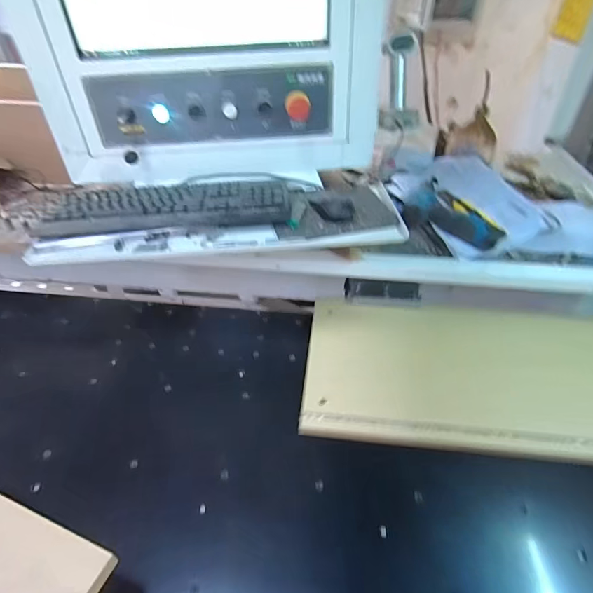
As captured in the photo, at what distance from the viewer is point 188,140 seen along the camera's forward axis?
780 millimetres

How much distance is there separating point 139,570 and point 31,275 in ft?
3.762

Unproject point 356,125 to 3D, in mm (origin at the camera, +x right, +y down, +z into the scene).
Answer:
(120, -341, 786)

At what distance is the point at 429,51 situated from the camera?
222.4 cm

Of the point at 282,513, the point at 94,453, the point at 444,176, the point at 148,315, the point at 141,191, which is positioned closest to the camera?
the point at 282,513

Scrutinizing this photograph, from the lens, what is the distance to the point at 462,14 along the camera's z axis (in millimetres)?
2152

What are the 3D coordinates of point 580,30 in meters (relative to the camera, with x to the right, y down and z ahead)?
(0.809, -0.758, 1.118)

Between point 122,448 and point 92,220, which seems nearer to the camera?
point 122,448

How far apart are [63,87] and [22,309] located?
0.482 meters

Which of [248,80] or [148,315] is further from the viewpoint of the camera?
[148,315]

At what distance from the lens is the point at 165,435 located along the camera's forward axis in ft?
2.059

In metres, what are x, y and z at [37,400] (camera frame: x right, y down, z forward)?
(-0.456, 0.183, 0.691)

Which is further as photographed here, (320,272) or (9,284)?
(9,284)

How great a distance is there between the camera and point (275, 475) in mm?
584

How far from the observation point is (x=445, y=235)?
0.798 m

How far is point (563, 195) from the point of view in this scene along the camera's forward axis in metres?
0.990

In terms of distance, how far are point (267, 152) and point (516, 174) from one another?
73.5 centimetres

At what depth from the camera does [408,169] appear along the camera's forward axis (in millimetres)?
1019

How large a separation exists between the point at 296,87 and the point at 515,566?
2.735 feet

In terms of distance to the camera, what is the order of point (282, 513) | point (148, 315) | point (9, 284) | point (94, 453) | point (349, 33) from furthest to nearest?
point (9, 284) > point (148, 315) > point (349, 33) > point (94, 453) > point (282, 513)

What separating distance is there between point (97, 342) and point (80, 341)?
0.036m

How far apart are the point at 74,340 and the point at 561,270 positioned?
0.995m

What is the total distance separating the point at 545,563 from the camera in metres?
0.520
